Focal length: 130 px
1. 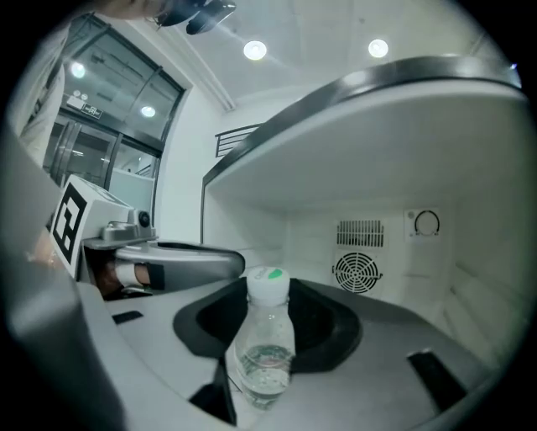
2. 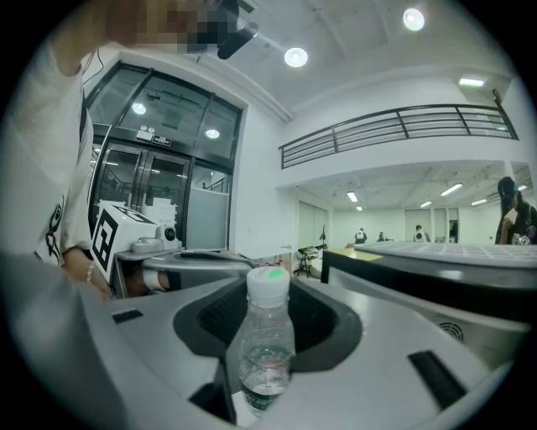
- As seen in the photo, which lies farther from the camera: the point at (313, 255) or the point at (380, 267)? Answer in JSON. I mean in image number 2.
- {"answer": "point at (313, 255)"}
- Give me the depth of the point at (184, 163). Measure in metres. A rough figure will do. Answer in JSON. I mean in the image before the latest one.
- {"answer_m": 2.3}
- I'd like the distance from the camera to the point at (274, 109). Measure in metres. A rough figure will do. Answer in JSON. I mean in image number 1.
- {"answer_m": 2.9}
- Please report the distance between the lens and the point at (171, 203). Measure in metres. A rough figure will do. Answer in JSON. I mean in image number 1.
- {"answer_m": 2.1}
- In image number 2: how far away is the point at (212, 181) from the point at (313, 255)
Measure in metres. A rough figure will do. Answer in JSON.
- {"answer_m": 4.3}
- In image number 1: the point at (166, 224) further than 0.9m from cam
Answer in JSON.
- {"answer": true}
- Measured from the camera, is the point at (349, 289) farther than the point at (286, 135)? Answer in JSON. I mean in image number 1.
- {"answer": true}
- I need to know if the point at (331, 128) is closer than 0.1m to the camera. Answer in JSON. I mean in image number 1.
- {"answer": true}
